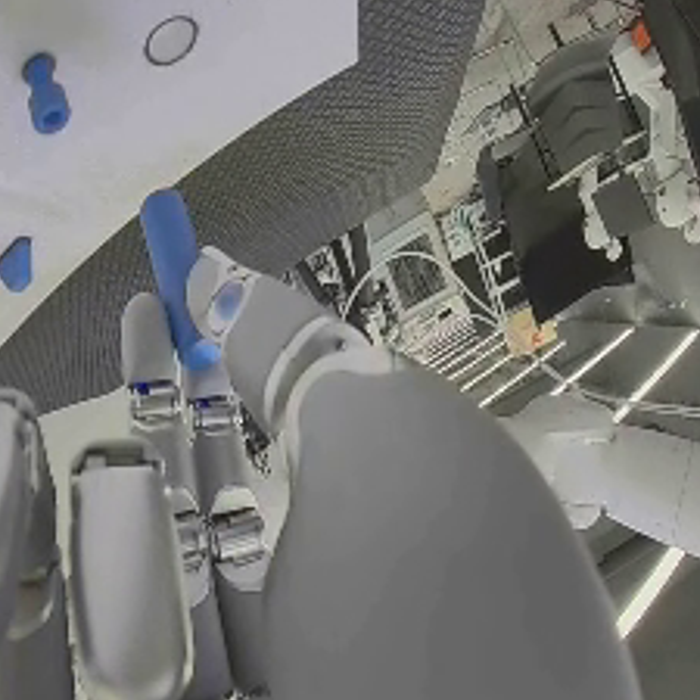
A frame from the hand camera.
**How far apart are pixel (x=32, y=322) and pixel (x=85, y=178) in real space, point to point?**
5.9 in

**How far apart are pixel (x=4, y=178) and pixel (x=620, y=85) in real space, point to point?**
104.6 in

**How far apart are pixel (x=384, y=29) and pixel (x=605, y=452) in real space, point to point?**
15.1 in

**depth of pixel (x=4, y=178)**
5.3 in

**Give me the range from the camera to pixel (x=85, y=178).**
7.0 in

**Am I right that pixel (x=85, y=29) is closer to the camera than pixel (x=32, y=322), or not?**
yes

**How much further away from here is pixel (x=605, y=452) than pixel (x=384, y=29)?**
6.8 in

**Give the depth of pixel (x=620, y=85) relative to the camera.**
75.4 in

